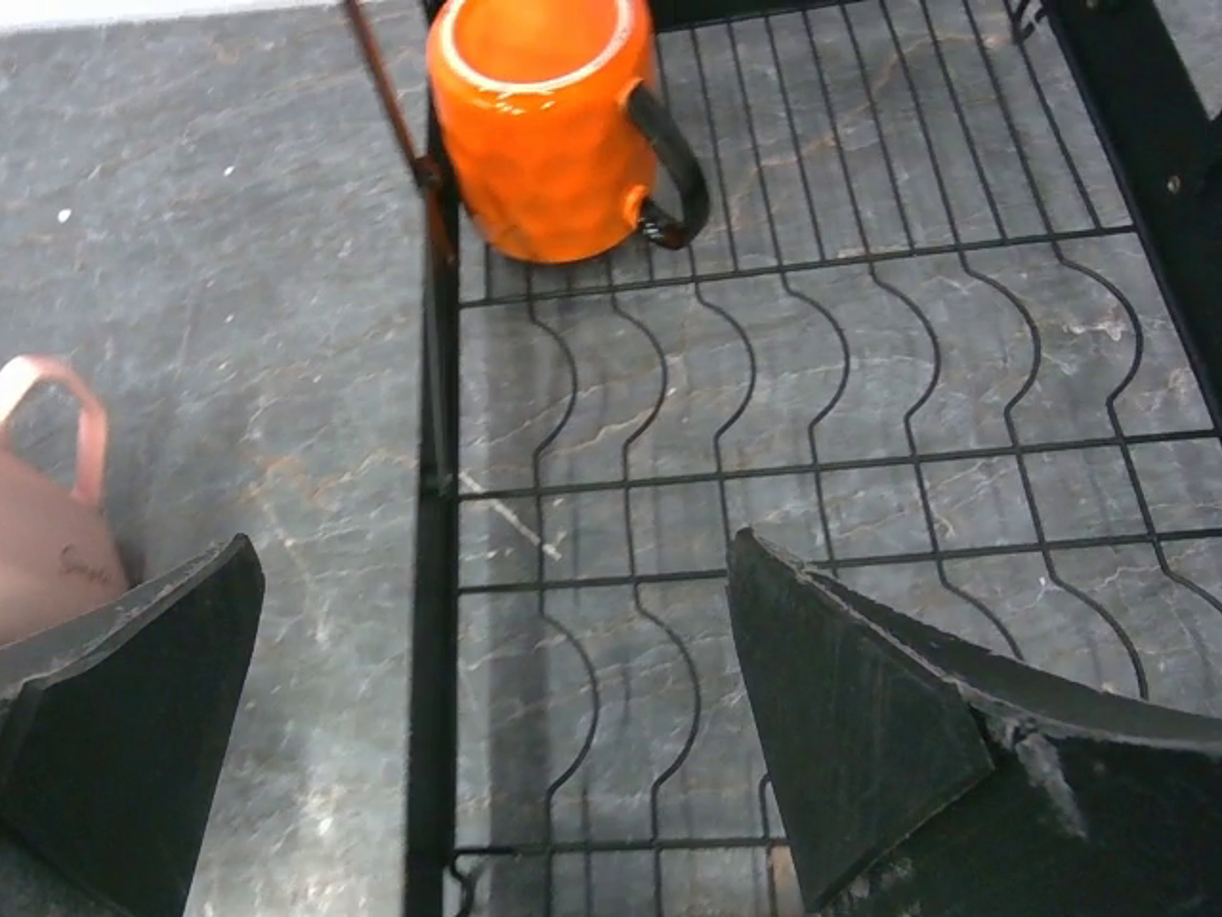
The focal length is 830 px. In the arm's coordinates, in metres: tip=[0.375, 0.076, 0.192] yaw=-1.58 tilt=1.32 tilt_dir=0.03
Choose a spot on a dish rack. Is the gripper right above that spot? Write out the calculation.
Dish rack: pixel (951, 373)
Where the gripper would land: (573, 702)
Offset right in the picture ≈ 0.151 m
Offset up in the picture ≈ 0.113 m
Picture right, in the arm's axes = (cos(yaw), sin(yaw)) = (cos(-1.58), sin(-1.58)) = (-0.009, -1.000)
Picture up, in the arm's axes = (-sin(yaw), cos(yaw)) = (1.000, -0.009)
Move = offset right * picture right + offset up * picture up = 0.151 * (-0.009, -1.000) + 0.113 * (1.000, -0.009) = (0.112, -0.152) m
Target = tip + move = (0.375, 0.076) + (0.112, -0.152) = (0.487, -0.076) m
Length of the move = sqrt(0.112^2 + (-0.152)^2) = 0.189 m
Lined up (within 0.02 m)? 0.189 >= 0.02, so no
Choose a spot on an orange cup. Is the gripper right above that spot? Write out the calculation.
Orange cup: pixel (552, 115)
Where the gripper would land: (573, 702)
Offset right in the picture ≈ 0.009 m (measured parallel to the ground, though from here the point appears left of the landing spot)
Offset up in the picture ≈ 0.183 m
Picture right, in the arm's axes = (cos(yaw), sin(yaw)) = (cos(-1.58), sin(-1.58)) = (-0.009, -1.000)
Picture up, in the arm's axes = (-sin(yaw), cos(yaw)) = (1.000, -0.009)
Move = offset right * picture right + offset up * picture up = 0.009 * (-0.009, -1.000) + 0.183 * (1.000, -0.009) = (0.183, -0.011) m
Target = tip + move = (0.375, 0.076) + (0.183, -0.011) = (0.558, 0.065) m
Length of the move = sqrt(0.183^2 + (-0.011)^2) = 0.183 m
Lined up (within 0.02 m)? 0.183 >= 0.02, so no
